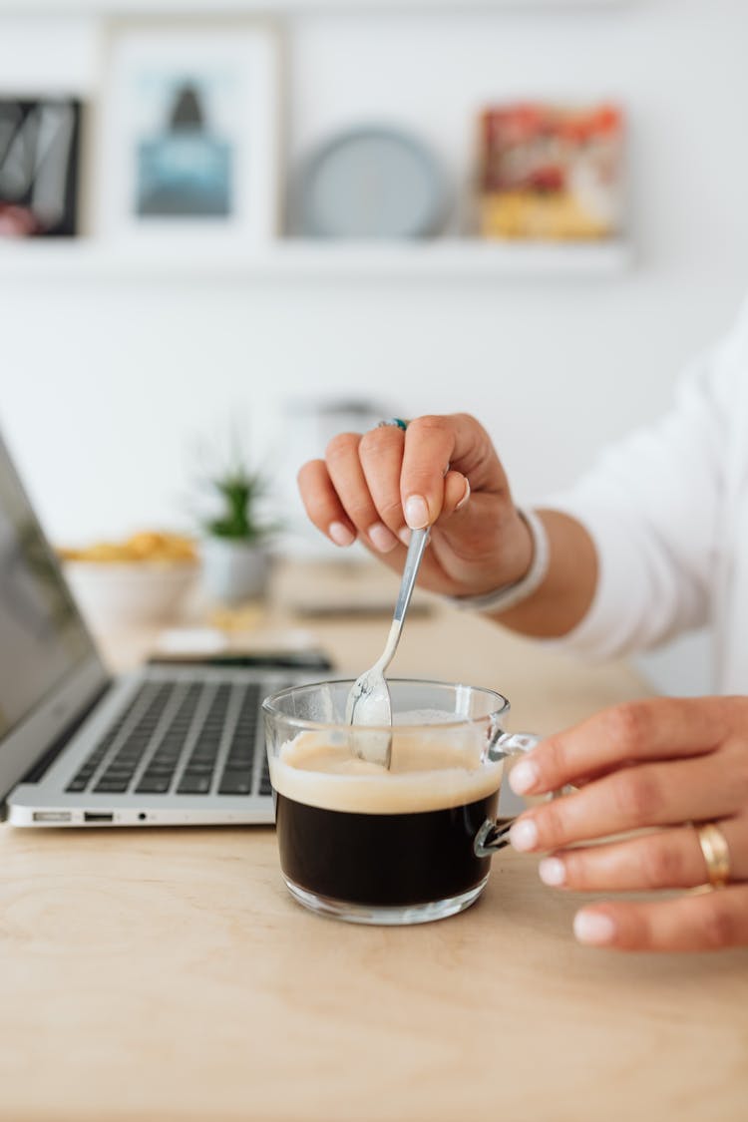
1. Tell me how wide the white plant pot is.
62 millimeters.
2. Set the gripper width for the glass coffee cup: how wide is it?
105 millimeters.
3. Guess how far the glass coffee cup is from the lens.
638 millimeters.
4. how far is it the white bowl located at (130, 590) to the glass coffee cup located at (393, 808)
616 millimeters.
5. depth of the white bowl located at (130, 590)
1218 millimeters.
